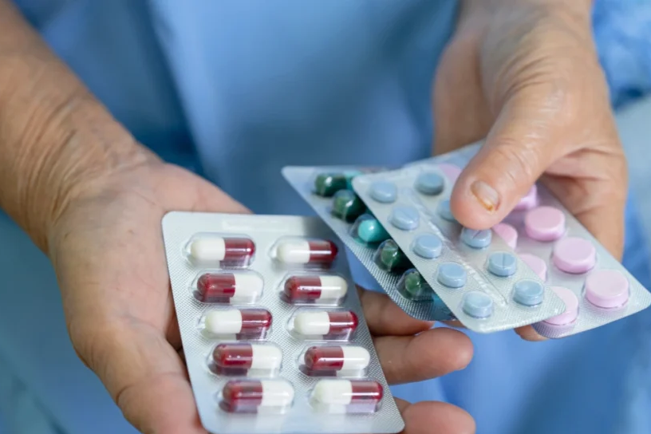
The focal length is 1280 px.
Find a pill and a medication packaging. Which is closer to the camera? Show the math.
Pill: pixel (256, 396), depth ≈ 31.7 cm
Medication packaging: pixel (273, 328), depth ≈ 35.0 cm
Depths: 31.7 < 35.0
Closer to the camera: pill
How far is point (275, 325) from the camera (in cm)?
35.1
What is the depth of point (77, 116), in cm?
39.3
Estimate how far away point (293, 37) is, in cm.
41.0
